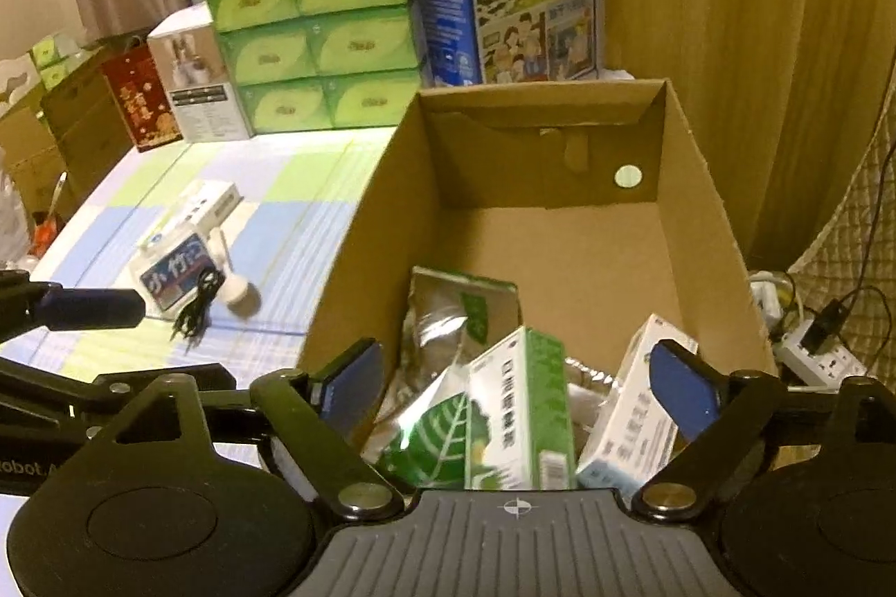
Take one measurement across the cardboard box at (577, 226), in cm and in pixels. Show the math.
True size ≈ 21.4 cm
Edge pixels: (348, 230), (728, 225)
Size in pixels = sqrt((728 - 348)^2 + (230 - 225)^2) = 380 px
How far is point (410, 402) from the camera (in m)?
0.32
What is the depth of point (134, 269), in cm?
38.7
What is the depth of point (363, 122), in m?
0.62
